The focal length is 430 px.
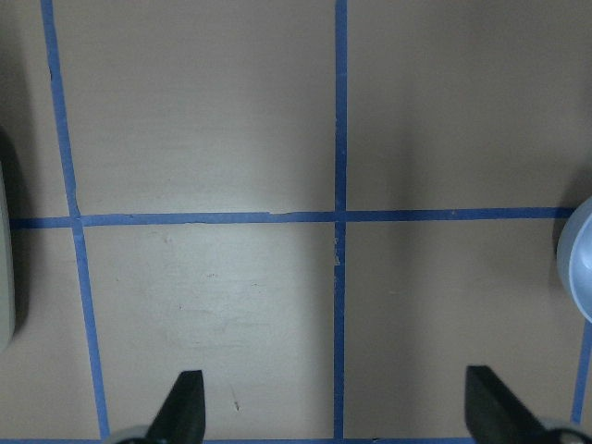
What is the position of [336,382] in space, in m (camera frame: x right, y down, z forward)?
(0.038, 0.158, 0.428)

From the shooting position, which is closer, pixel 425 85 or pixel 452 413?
pixel 425 85

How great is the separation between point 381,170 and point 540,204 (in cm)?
14.7

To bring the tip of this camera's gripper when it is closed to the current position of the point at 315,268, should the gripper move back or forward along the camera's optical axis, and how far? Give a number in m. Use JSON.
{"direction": "forward", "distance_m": 0.240}

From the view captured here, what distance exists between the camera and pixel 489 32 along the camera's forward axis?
35.2 cm

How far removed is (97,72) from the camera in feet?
1.188

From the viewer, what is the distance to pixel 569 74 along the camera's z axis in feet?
1.176

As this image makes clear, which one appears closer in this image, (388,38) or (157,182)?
(388,38)

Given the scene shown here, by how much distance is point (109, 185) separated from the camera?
0.384 meters

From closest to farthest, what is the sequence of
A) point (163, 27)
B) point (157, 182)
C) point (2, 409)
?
point (163, 27), point (157, 182), point (2, 409)

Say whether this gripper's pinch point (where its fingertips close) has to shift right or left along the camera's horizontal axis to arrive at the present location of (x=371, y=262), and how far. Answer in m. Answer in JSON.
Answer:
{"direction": "right", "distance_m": 0.055}

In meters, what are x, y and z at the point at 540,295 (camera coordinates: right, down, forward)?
(0.229, 0.068, 0.404)

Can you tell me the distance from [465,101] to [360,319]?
0.715ft

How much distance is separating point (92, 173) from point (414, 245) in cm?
29.8

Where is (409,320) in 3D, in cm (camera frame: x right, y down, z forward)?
(10.6, 9.3, 41.1)

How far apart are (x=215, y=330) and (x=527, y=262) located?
0.301 m

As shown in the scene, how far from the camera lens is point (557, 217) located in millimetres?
387

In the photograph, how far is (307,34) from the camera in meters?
0.353

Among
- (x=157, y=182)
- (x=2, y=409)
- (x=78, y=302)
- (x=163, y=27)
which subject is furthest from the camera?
(x=2, y=409)

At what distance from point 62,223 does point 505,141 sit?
0.402m

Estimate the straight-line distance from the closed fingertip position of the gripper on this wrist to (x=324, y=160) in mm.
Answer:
245

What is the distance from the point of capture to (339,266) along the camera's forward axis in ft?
1.311

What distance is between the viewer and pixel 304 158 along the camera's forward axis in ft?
1.236

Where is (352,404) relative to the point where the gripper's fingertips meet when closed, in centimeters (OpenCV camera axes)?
(4.3, 12.5, 27.3)

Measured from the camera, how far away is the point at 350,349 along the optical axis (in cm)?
41.9

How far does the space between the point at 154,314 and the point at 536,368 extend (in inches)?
14.86

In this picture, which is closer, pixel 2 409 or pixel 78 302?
pixel 78 302
